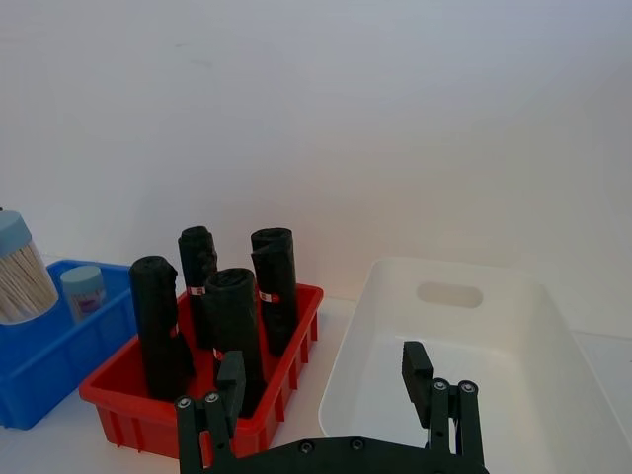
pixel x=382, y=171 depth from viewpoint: 52 centimeters
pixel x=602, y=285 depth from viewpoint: 50 centimeters
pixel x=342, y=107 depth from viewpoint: 51 centimeters
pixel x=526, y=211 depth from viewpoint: 49 centimeters
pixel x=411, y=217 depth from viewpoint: 54 centimeters
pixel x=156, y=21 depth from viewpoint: 54 centimeters
